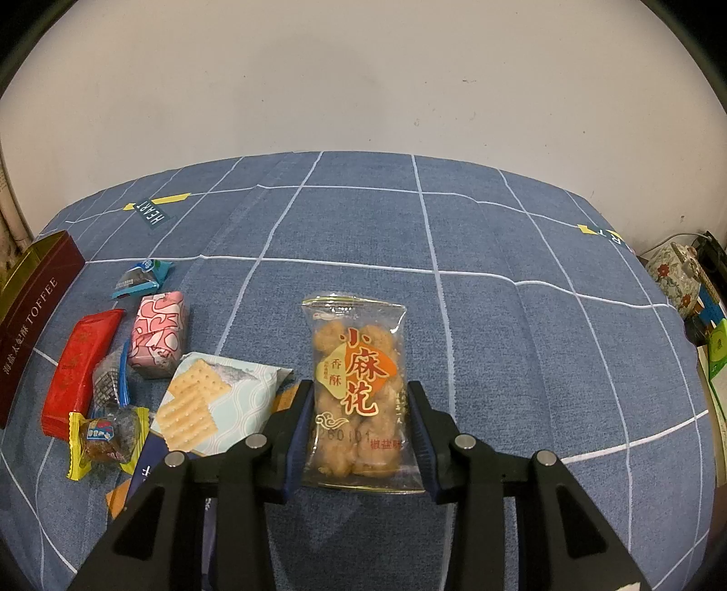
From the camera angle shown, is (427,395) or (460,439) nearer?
(460,439)

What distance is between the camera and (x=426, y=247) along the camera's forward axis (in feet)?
0.672

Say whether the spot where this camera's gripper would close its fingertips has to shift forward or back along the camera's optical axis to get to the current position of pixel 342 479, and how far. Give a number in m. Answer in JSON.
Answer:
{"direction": "back", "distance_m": 0.035}

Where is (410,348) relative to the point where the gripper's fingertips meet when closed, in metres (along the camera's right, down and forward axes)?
(0.027, -0.018, 0.018)

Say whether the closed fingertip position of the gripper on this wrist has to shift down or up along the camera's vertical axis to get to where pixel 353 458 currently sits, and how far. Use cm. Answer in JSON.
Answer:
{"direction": "down", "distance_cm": 1.8}

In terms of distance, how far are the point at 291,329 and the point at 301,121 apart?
0.328 metres

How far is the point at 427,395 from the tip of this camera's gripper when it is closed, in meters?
0.033

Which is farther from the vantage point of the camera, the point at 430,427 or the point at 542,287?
the point at 542,287

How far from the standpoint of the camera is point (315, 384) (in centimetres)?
11.1

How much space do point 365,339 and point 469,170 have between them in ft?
1.032

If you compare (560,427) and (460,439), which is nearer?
(460,439)

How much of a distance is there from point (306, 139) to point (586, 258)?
38.6 centimetres

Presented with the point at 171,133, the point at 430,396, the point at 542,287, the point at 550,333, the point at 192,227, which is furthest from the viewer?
the point at 171,133

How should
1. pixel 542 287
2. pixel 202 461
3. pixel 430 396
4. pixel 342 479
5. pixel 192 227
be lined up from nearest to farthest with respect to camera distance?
1. pixel 202 461
2. pixel 342 479
3. pixel 430 396
4. pixel 542 287
5. pixel 192 227

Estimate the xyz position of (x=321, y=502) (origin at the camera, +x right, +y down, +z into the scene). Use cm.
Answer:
(-1.6, 7.8, 9.6)

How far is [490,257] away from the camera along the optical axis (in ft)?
0.655

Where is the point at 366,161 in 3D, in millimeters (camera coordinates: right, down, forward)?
(11, -197, 324)

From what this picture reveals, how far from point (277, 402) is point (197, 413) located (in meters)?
0.039

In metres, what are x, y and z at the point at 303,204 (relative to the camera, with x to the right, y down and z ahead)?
(-0.052, -0.103, 0.247)

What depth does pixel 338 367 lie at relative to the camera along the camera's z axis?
116 mm

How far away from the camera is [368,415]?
104 mm

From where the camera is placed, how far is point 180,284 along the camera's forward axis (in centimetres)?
17.8

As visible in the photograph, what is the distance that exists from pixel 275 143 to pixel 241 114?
0.246 feet

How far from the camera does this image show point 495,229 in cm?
22.8

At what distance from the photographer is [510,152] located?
1.018ft

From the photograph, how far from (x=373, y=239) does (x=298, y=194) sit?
110 millimetres

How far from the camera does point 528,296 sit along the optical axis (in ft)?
0.567
